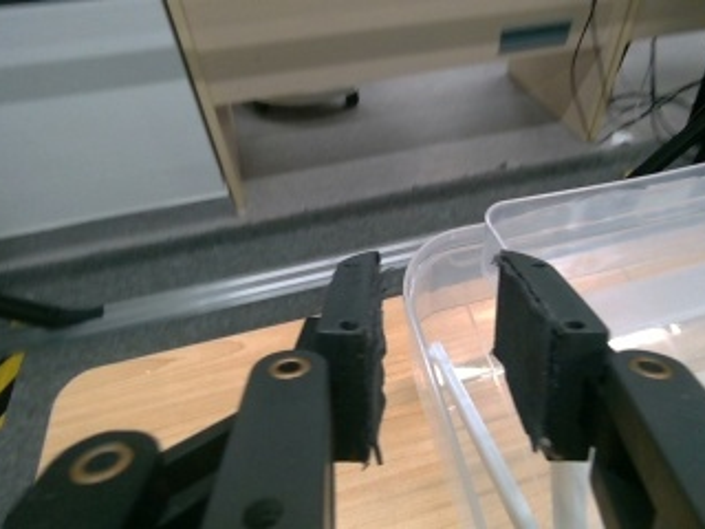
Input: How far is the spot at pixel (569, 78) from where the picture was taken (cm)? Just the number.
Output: 155
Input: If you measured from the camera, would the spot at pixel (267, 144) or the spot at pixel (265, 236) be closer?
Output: spot at pixel (265, 236)
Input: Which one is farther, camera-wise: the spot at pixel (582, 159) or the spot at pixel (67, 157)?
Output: spot at pixel (582, 159)
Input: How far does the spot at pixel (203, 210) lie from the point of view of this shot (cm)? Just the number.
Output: 142
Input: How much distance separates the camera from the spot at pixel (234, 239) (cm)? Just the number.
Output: 137
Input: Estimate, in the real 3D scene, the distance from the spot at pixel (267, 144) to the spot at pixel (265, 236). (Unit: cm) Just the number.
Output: 48
